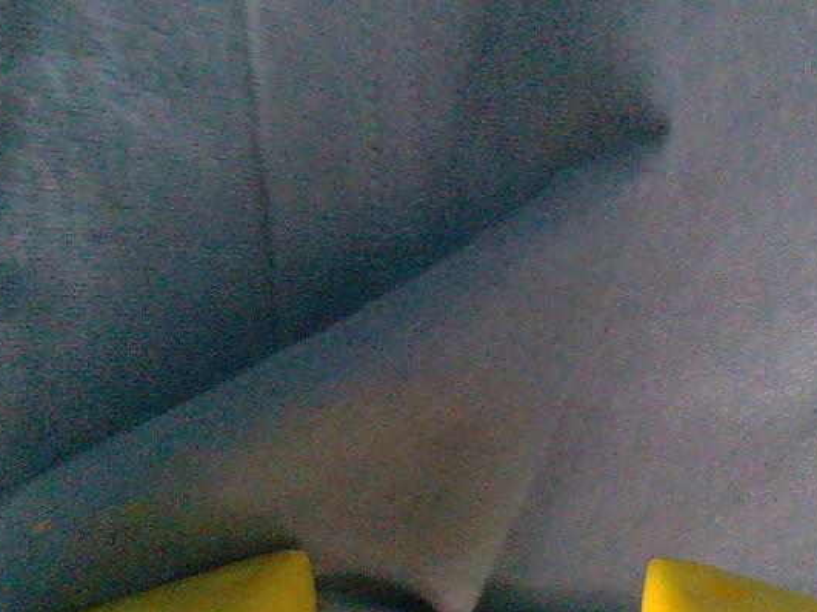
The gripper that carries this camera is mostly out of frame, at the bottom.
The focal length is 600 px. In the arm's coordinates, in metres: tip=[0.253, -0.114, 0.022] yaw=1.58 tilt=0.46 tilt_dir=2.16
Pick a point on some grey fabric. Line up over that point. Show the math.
Grey fabric: at (762, 419)
Spot straight below the gripper: (454, 554)
Error right in the image ≈ 0.067 m
Error up in the image ≈ 0.016 m
Image right, in the arm's axes = (cos(yaw), sin(yaw)) = (cos(1.58), sin(1.58)) = (-0.009, 1.000)
Image up, in the arm's axes = (-sin(yaw), cos(yaw)) = (-1.000, -0.009)
Move = error right × image right + error up × image up = 0.067 × (-0.009, 1.000) + 0.016 × (-1.000, -0.009) = (-0.017, 0.067) m
New position = tip + move = (0.253, -0.114) + (-0.017, 0.067) = (0.236, -0.047) m
Distance to move = √((-0.017)² + 0.067²) = 0.069 m
Lined up to begin with (within 0.02 m)? 0.069 ≥ 0.02, so no
